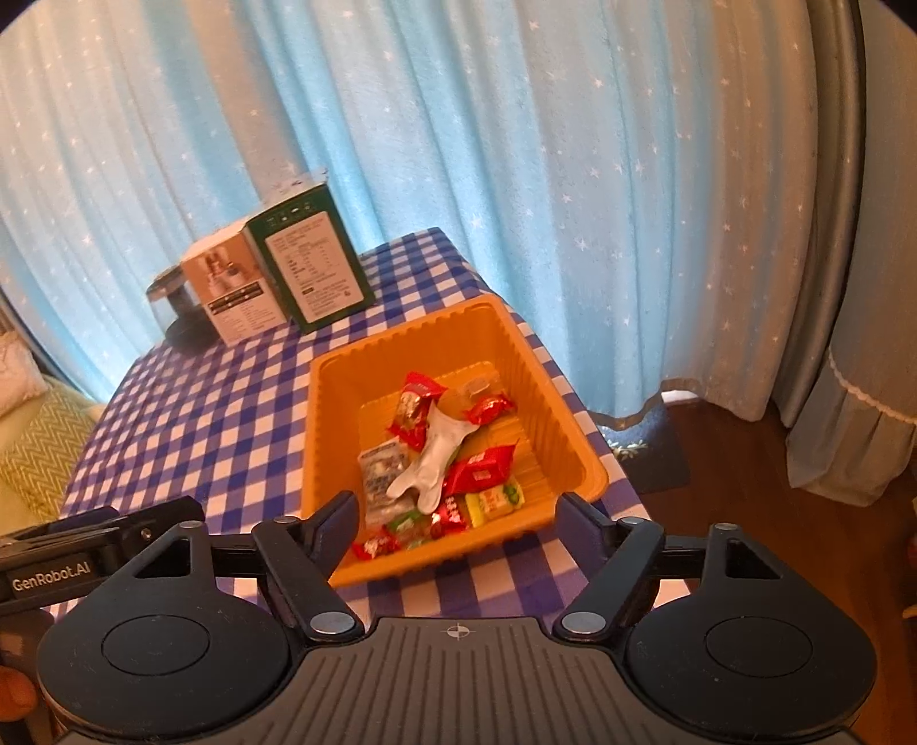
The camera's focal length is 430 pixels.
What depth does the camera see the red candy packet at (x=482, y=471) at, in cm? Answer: 34 cm.
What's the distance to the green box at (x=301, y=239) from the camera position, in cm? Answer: 54 cm.
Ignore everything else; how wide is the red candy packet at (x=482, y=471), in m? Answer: 0.03 m.
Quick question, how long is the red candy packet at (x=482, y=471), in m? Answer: 0.06 m.
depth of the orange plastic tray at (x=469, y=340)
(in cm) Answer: 46 cm.
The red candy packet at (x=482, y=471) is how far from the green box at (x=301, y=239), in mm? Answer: 417 mm.
